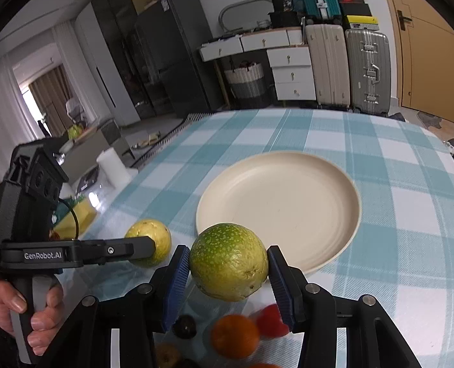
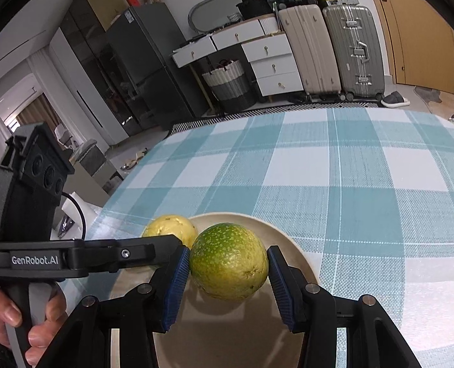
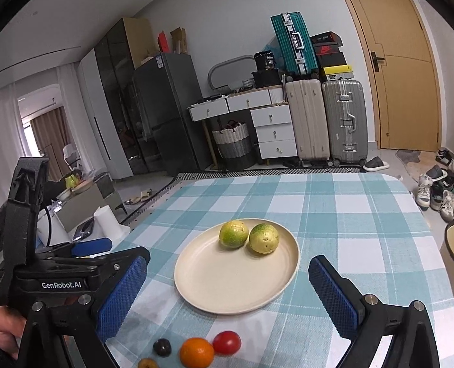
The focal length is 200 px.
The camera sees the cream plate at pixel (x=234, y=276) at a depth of 276 millimeters.
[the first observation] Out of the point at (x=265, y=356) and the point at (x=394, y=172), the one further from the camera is the point at (x=394, y=172).
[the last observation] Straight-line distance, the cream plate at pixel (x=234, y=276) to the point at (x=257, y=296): 52 millimeters.
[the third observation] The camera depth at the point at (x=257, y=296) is 233 millimeters.
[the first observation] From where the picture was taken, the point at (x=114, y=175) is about 580 millimeters away.
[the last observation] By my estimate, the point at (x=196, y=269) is 308 millimeters from the camera.
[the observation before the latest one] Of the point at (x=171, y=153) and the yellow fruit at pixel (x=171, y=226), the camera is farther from the point at (x=171, y=153).
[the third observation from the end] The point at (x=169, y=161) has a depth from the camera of 434 millimeters.
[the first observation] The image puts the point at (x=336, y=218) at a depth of 202 millimeters.
